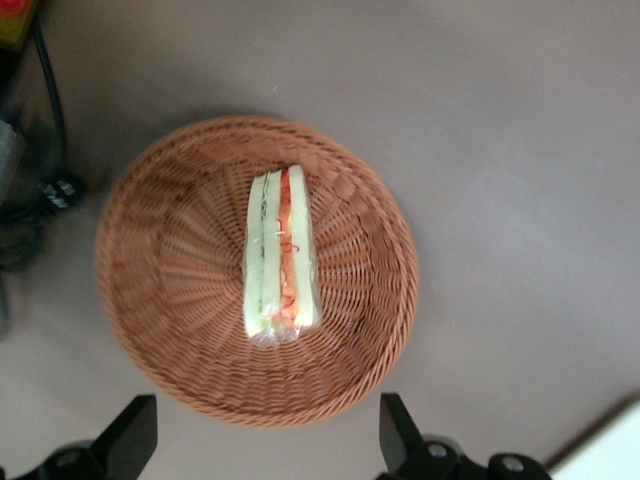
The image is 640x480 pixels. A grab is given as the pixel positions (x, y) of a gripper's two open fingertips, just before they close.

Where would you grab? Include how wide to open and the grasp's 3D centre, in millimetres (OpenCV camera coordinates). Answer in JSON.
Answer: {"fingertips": [[36, 180], [82, 201]], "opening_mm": 46, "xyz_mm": [-247, -50, 362]}

